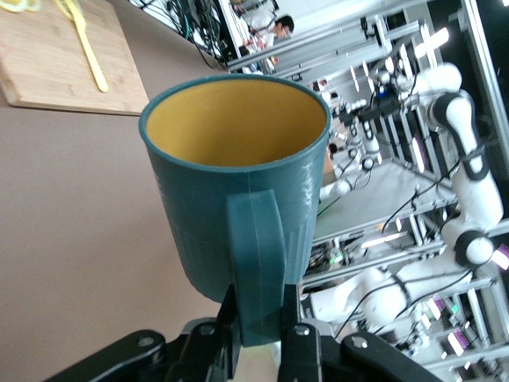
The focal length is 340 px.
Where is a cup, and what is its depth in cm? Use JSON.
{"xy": [237, 142], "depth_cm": 18.7}
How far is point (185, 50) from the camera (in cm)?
113.6
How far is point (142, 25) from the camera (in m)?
0.86
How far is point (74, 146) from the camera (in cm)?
49.0
